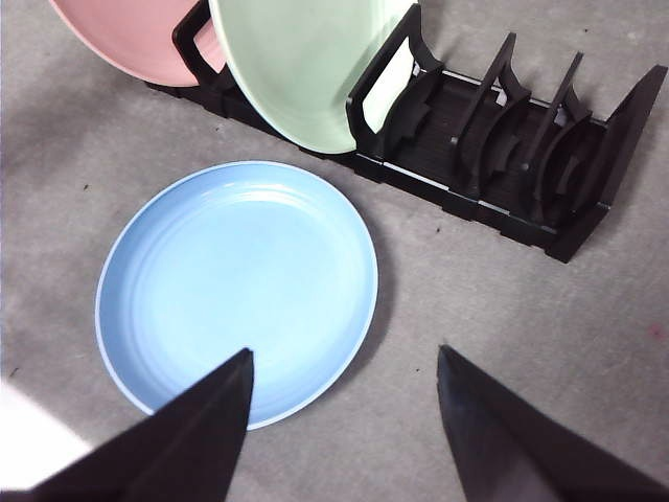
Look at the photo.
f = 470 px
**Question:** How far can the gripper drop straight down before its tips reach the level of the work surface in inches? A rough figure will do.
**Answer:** roughly 8 in

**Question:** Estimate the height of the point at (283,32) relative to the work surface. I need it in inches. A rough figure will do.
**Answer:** roughly 4 in

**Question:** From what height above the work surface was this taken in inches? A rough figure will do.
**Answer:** roughly 13 in

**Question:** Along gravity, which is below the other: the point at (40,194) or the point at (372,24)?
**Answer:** the point at (40,194)

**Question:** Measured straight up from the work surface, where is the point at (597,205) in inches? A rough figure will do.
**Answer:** roughly 3 in

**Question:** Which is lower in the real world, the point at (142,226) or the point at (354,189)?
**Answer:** the point at (354,189)

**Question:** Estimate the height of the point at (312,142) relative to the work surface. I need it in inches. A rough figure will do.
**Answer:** roughly 2 in

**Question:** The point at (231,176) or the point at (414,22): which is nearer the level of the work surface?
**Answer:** the point at (231,176)

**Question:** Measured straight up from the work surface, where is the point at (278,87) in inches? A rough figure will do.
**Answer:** roughly 3 in

